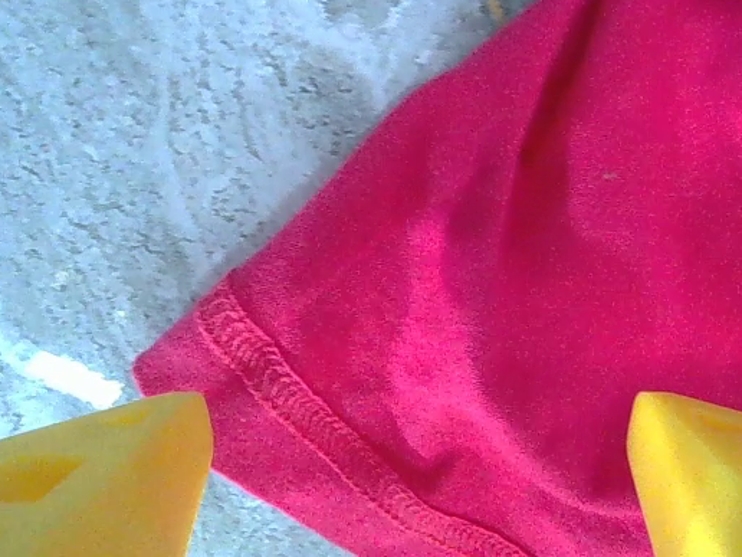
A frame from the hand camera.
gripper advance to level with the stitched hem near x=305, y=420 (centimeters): 1.9
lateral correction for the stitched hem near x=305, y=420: left
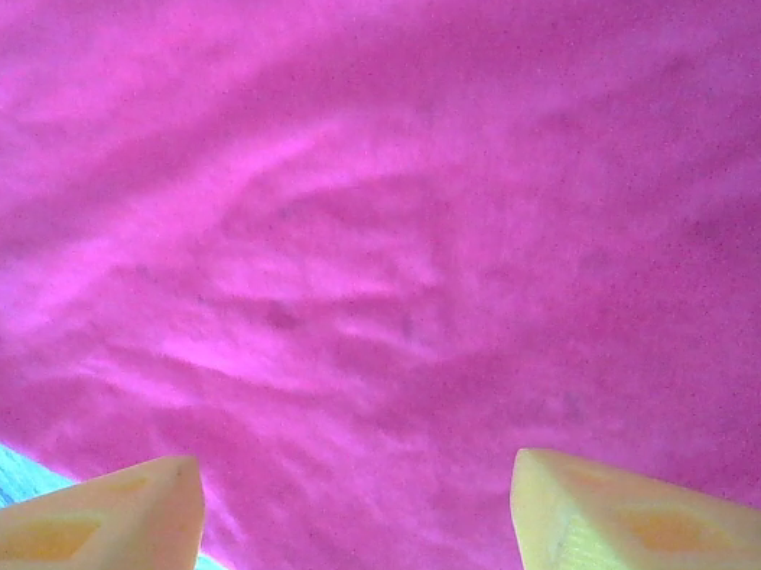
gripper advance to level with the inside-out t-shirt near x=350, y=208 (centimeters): 9.6
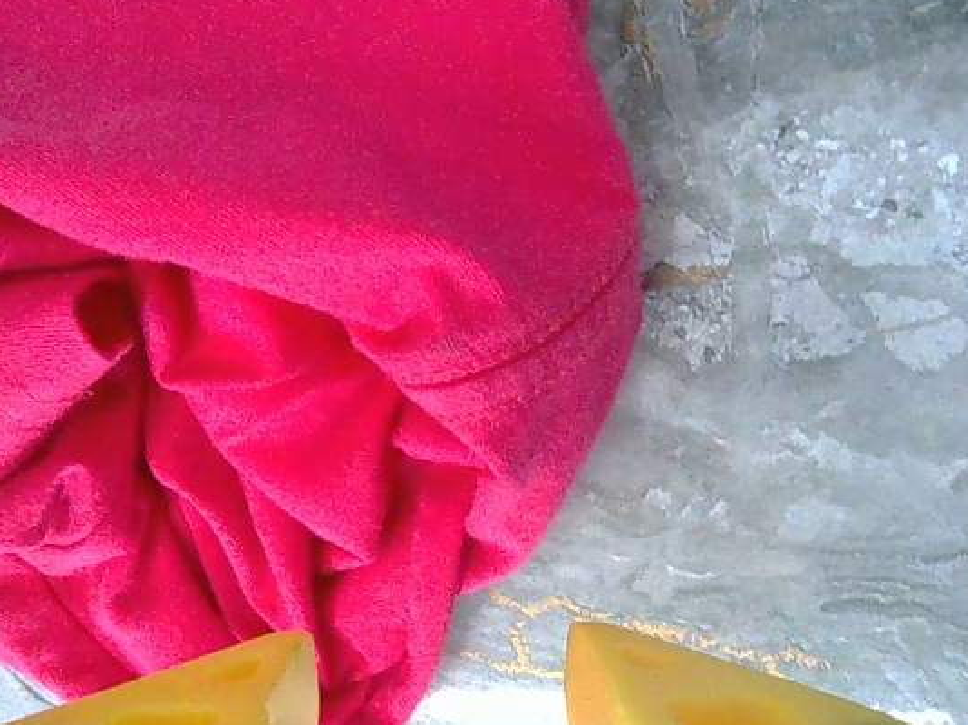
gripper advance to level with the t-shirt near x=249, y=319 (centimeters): 5.5
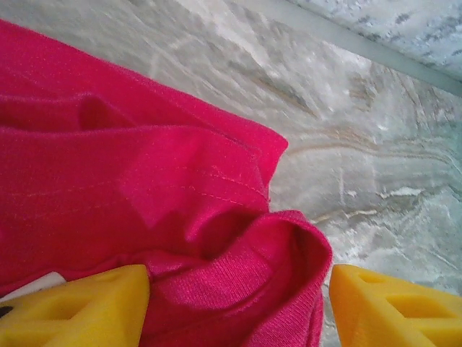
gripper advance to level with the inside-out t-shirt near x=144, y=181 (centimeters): 2.1
